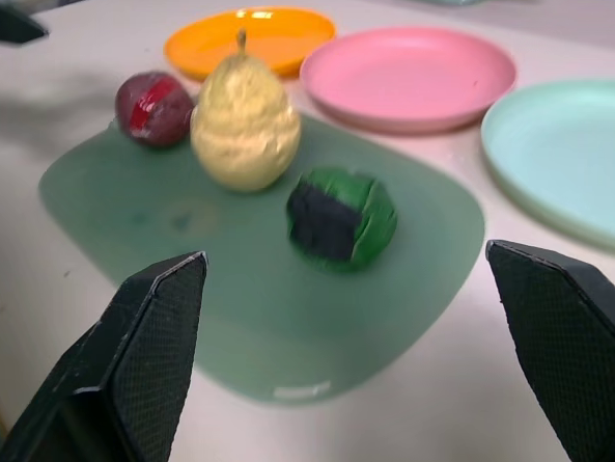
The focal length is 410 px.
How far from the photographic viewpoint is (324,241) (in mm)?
207

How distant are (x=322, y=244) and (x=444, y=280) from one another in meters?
0.071

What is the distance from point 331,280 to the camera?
225 mm

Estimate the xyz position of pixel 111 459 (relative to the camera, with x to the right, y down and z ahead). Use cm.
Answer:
(-2.9, 3.4, 5.9)

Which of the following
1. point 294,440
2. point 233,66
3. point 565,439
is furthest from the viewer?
point 233,66

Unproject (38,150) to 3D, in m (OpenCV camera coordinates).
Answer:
(-0.232, -0.070, 0.351)

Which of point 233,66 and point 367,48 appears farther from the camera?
point 367,48

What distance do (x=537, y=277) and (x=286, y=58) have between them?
42.8 centimetres

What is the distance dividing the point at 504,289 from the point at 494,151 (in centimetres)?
22.8

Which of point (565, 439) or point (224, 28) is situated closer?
point (565, 439)

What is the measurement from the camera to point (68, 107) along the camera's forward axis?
0.405m

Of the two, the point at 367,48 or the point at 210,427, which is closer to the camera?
the point at 210,427

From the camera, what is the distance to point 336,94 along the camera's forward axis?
0.383 meters

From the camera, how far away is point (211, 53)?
0.482 m

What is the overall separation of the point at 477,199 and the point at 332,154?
11.1 centimetres

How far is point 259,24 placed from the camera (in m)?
0.520

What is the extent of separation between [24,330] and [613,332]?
25.6 centimetres

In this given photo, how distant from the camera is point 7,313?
0.745 ft

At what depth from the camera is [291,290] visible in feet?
0.730

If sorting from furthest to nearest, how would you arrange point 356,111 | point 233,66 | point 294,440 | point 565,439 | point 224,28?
1. point 224,28
2. point 356,111
3. point 233,66
4. point 294,440
5. point 565,439

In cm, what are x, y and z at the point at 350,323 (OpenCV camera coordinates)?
(2.1, 4.6, 20.5)

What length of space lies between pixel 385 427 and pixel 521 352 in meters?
0.099

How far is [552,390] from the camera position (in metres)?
0.076
